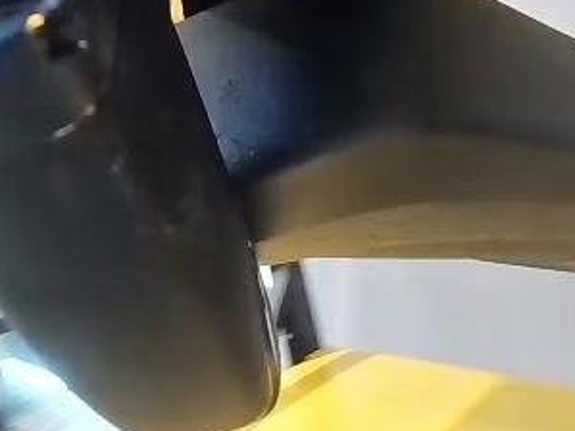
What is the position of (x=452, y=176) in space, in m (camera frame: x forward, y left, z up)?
(0.082, -0.023, 0.006)

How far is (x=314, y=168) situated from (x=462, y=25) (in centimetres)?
3.5

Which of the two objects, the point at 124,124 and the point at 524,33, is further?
the point at 524,33

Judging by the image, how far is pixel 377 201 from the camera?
7.8 centimetres

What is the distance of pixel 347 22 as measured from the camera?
8.1 centimetres

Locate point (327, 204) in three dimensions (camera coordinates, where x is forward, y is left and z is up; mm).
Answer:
(76, -5, 2)

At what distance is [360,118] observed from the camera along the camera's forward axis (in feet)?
0.25

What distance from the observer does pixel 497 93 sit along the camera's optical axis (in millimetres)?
86

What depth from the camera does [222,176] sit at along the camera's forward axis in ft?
0.22

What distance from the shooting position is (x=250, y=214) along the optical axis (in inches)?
2.87

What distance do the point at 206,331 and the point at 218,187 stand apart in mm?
19

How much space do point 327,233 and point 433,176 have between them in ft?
0.05

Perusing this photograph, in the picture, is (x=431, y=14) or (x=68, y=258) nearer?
(x=68, y=258)

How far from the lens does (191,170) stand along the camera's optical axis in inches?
2.38

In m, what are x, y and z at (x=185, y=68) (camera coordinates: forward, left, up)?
(0.061, 0.011, 0.016)

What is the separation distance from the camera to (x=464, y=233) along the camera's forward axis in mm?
93

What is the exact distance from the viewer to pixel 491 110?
0.275ft

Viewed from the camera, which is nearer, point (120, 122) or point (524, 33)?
point (120, 122)

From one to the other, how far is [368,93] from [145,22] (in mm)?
34
